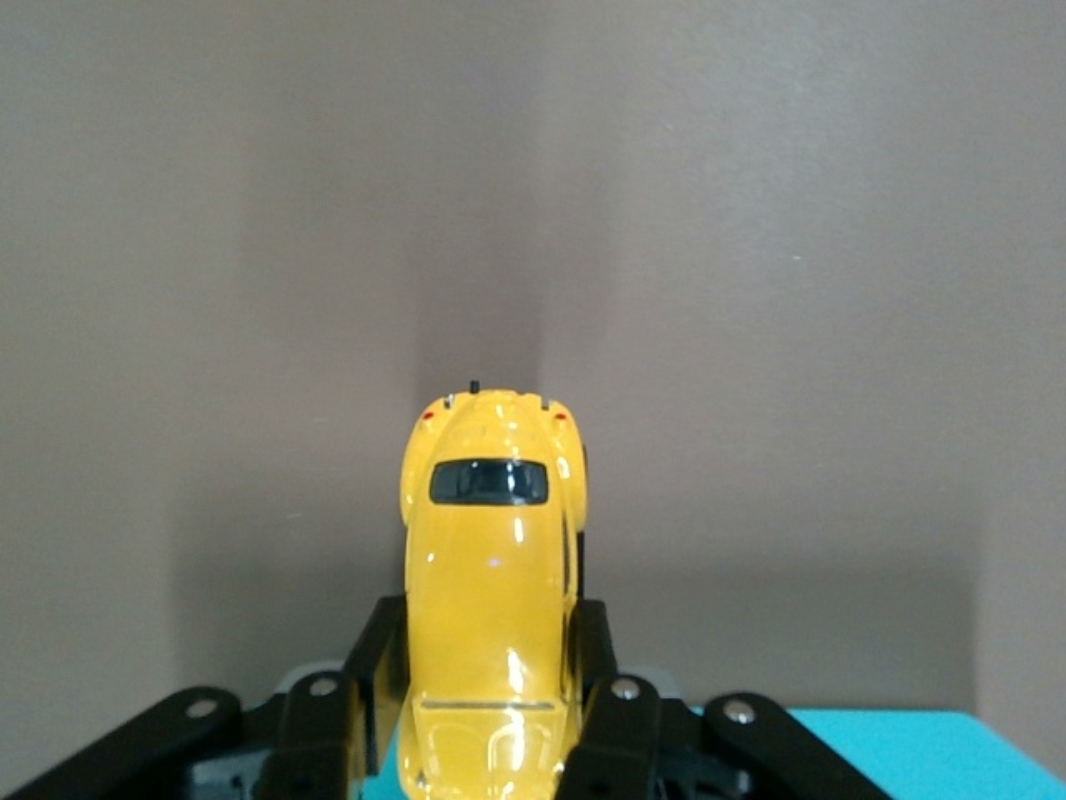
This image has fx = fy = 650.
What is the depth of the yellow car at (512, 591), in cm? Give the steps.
Actual size: about 3.9 cm
Edge pixels: (406, 591), (578, 592)
Size in pixels = sqrt((578 - 406)^2 + (592 - 591)^2) = 172 px
Distance = focal length * actual size / size in pixels = 650 * 3.9 / 172 = 14.7 cm
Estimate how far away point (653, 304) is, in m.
0.254
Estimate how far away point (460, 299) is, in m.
0.259
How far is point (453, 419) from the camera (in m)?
0.155
